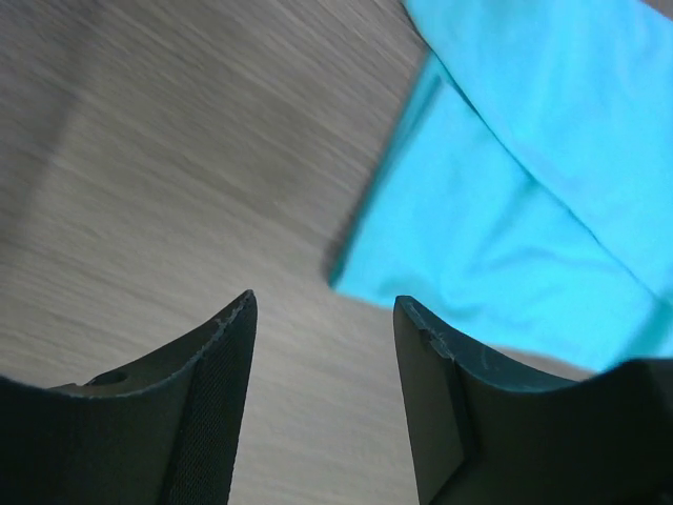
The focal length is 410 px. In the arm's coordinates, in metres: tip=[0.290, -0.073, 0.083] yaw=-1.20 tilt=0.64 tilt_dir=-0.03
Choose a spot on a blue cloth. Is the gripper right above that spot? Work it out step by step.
Blue cloth: at (517, 210)
Where the gripper would land: (290, 251)
Error right in the picture: about 0.138 m
Error up in the picture: about 0.015 m
Picture right, in the arm's axes = (cos(yaw), sin(yaw)) = (cos(-1.20), sin(-1.20)) = (0.362, -0.932)
Picture up, in the arm's axes = (-sin(yaw), cos(yaw)) = (0.932, 0.362)
Move = error right * picture right + error up * picture up = 0.138 * (0.362, -0.932) + 0.015 * (0.932, 0.362) = (0.064, -0.123) m
Goal = tip + move = (0.290, -0.073) + (0.064, -0.123) = (0.354, -0.196) m
Distance to move = sqrt(0.064^2 + (-0.123)^2) = 0.139 m
Lined up (within 0.02 m)? 0.139 >= 0.02, so no
